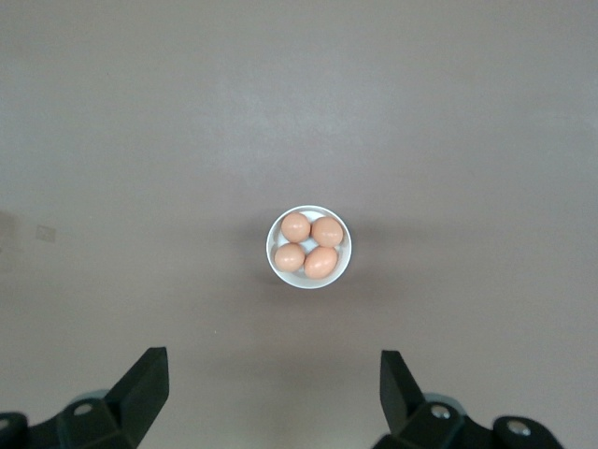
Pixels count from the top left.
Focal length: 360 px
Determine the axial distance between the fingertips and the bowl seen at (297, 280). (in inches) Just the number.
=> 14.1
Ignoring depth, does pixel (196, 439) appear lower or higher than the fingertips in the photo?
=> Lower
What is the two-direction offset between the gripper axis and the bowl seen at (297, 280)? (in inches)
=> 0.3 to the right, 2.4 down
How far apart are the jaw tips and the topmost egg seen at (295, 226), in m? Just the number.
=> 0.340
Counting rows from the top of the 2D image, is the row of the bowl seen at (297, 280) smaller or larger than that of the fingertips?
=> Smaller
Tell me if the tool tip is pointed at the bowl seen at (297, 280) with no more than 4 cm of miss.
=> No
